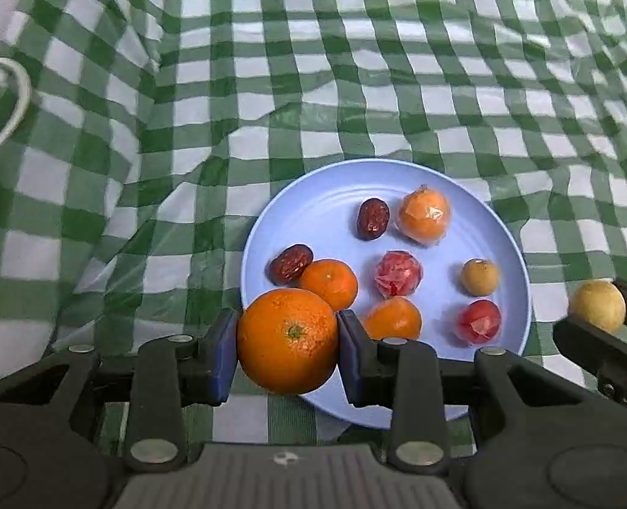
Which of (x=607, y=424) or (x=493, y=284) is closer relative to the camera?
(x=607, y=424)

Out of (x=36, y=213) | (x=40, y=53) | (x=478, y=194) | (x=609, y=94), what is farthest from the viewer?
(x=609, y=94)

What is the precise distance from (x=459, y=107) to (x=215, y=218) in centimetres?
26.0

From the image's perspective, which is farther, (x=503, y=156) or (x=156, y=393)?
(x=503, y=156)

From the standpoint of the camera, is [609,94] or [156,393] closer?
[156,393]

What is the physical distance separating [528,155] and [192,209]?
30.5 cm

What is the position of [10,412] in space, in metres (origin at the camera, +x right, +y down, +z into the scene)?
(-0.051, 0.029, 0.061)

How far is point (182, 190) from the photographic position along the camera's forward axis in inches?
13.03

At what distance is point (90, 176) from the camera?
0.27m

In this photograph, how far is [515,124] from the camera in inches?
15.91

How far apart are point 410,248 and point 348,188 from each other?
65 mm

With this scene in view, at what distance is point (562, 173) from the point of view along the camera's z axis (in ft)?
1.20

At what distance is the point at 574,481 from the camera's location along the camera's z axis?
0.05 metres

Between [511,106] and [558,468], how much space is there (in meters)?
0.44

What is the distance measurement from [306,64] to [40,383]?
408mm

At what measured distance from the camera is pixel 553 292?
0.32 meters

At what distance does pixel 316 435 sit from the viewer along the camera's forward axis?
25.8 centimetres

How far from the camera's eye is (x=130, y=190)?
0.33m

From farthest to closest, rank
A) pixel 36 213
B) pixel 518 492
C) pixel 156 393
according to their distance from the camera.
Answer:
pixel 36 213, pixel 156 393, pixel 518 492

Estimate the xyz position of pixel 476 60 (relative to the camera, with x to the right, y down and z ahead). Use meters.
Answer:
(0.184, -0.209, 0.444)

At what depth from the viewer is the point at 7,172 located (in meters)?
0.21

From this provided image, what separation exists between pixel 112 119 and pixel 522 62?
0.44 m

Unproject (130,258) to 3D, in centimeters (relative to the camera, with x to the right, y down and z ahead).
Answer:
(-12.8, 0.4, 30.0)
